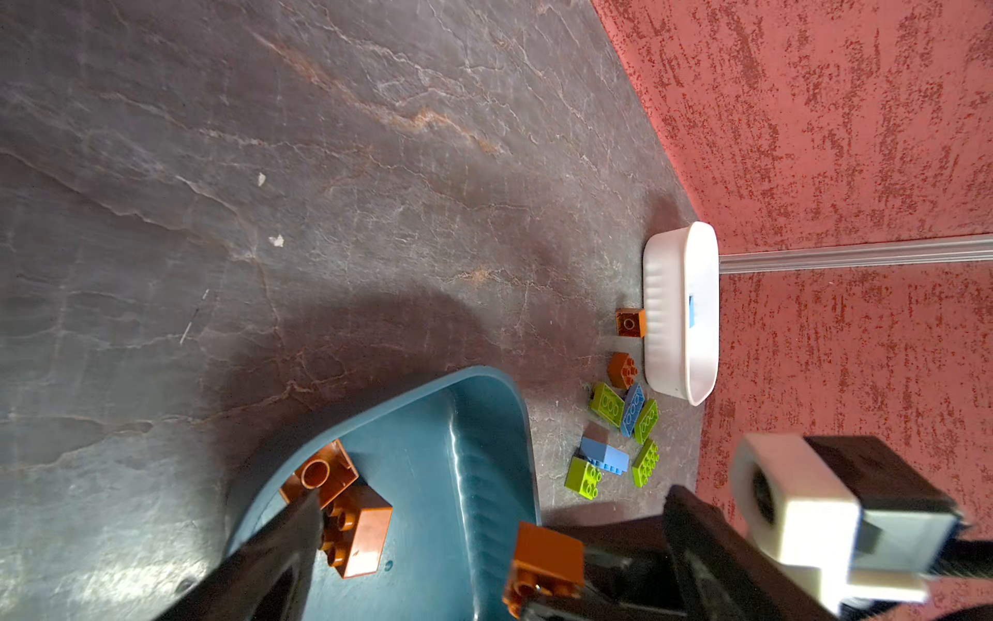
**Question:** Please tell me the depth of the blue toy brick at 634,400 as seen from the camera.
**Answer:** Roughly 47.6 cm.

